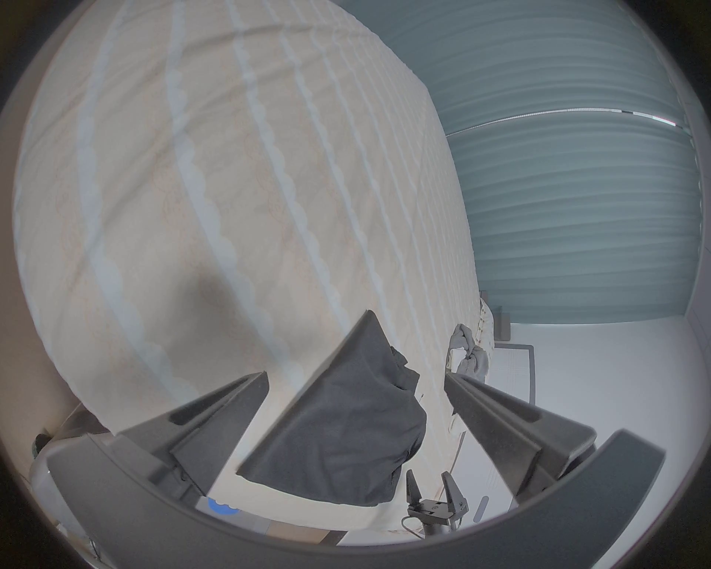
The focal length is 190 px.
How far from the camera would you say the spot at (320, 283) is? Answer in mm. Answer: 186 millimeters
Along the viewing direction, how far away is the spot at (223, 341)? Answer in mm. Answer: 115 millimeters
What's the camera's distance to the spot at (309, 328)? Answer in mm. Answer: 174 millimeters
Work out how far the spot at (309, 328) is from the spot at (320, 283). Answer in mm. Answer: 44 millimeters
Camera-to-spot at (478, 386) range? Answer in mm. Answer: 69 millimeters
